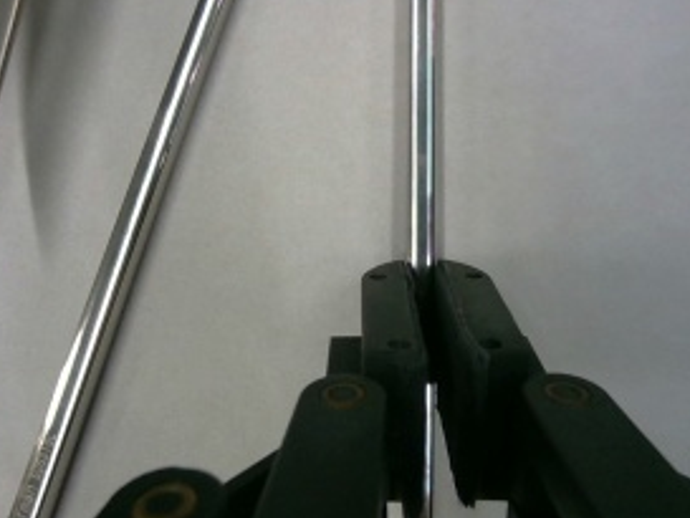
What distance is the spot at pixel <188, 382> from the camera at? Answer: 12 centimetres
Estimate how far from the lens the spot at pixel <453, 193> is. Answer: 11 centimetres
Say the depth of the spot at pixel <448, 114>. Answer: 11 centimetres
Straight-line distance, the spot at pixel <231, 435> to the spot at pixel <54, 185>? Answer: 7 centimetres
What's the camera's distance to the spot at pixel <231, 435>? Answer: 12 centimetres
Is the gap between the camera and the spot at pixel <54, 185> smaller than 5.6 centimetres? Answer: no
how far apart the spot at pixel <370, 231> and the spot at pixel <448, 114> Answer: 3 centimetres
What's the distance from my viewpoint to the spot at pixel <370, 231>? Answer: 11 centimetres
